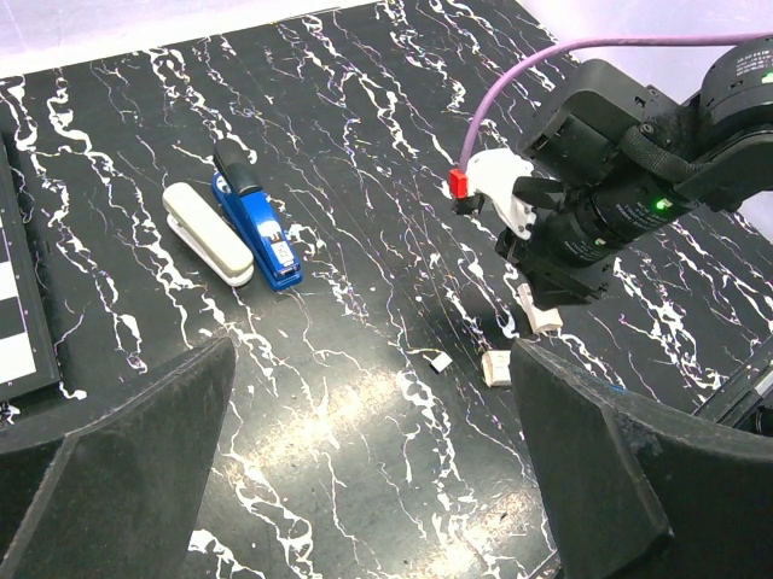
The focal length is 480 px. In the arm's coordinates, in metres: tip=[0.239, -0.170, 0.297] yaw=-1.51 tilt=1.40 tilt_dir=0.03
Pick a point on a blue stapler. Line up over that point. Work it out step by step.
Blue stapler: at (237, 187)
Going straight down, the gripper lands at: (298, 480)
Gap right in the image: about -0.085 m
Gap up in the image: about 0.250 m
Image right, in the arm's axes = (cos(yaw), sin(yaw)) = (cos(-1.51), sin(-1.51)) = (0.061, -0.998)
Image up, in the arm's axes = (-sin(yaw), cos(yaw)) = (0.998, 0.061)
Move = gap right * image right + gap up * image up = -0.085 * (0.061, -0.998) + 0.250 * (0.998, 0.061) = (0.244, 0.100) m
Target = tip + move = (0.239, -0.170) + (0.244, 0.100) = (0.483, -0.070) m
Length of the move = sqrt(0.244^2 + 0.100^2) = 0.264 m
Lined up before moving (within 0.02 m)? 0.264 >= 0.02, so no
